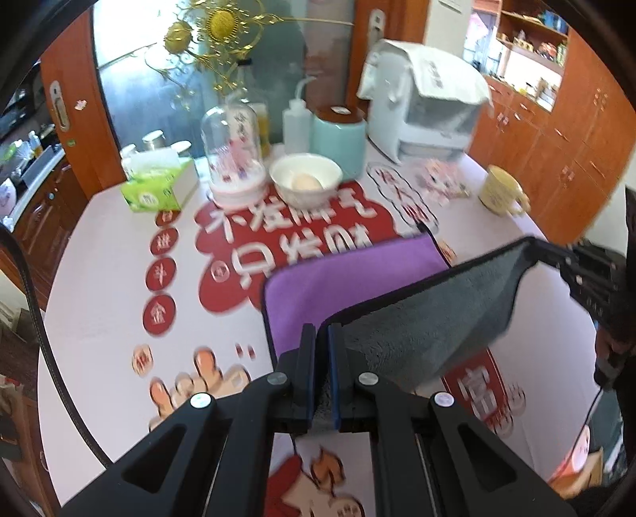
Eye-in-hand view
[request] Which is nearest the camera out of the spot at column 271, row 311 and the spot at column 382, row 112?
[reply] The spot at column 271, row 311
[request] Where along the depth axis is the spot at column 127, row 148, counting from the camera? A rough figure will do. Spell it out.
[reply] Thirty-seven centimetres
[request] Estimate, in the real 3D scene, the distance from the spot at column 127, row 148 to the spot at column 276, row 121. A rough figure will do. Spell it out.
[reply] Thirty-six centimetres
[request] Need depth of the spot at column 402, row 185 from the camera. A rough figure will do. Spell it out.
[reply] Forty-seven centimetres
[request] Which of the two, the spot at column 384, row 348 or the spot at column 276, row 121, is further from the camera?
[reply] The spot at column 276, row 121
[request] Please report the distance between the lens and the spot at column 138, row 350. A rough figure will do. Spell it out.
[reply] Twenty-four centimetres
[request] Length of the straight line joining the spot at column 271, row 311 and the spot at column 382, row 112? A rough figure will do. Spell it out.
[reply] Forty-eight centimetres
